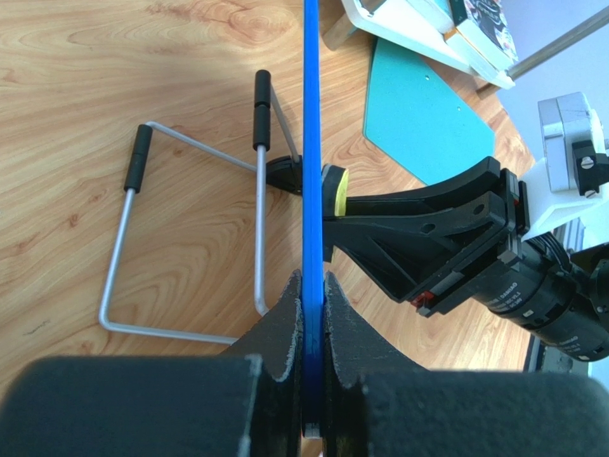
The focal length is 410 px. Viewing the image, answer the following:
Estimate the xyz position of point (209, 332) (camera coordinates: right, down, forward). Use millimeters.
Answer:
(-65, 72, 284)

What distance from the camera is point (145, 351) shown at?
10.01 inches

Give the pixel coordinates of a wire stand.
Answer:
[261,228]

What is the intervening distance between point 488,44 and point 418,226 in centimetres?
52.3

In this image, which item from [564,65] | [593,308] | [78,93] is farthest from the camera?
[564,65]

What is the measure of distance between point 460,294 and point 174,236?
19.9 cm

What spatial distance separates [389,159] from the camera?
51.8 centimetres

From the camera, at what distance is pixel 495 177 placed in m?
0.254

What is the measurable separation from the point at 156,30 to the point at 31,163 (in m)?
0.169

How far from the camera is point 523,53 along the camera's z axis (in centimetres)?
84.1

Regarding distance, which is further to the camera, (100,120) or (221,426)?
(100,120)

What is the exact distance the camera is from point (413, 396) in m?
0.033

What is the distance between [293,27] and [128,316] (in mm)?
386

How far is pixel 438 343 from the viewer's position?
0.445 m

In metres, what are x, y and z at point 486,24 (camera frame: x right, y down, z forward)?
(0.289, -0.323, 0.640)

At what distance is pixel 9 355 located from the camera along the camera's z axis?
212mm

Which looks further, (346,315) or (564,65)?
(564,65)

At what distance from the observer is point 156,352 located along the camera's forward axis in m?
0.258
